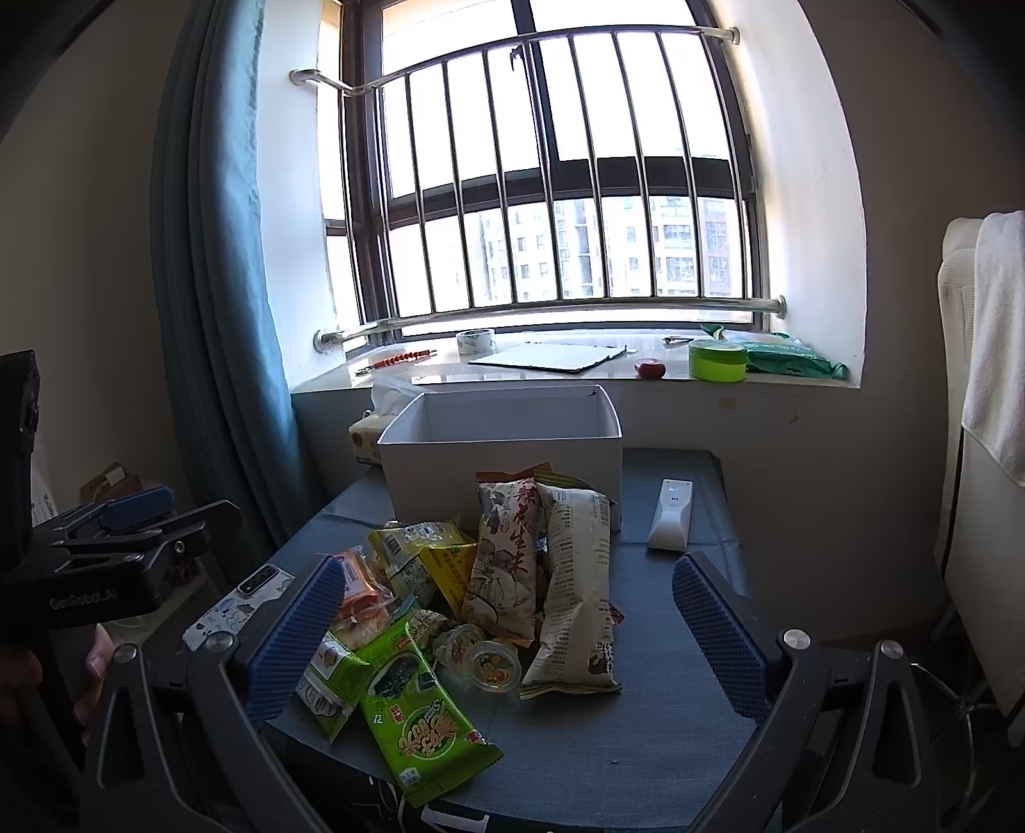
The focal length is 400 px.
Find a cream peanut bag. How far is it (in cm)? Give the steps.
Position in the image: (505, 564)
Edges: (474, 561), (536, 563)
Apparent size = √((536 − 474)² + (563 − 561)²) = 62 px
Physical size ≈ 5.3 cm
Depth = focal length × physical size ÷ apparent size = 400 × 5.3 ÷ 62 = 34.2 cm
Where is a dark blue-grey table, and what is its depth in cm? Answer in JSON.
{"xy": [640, 736], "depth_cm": 21.4}
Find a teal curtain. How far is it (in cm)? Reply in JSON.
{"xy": [224, 288], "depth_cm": 58.8}
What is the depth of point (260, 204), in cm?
63.3
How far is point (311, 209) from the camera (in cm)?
86.5
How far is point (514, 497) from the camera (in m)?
0.349
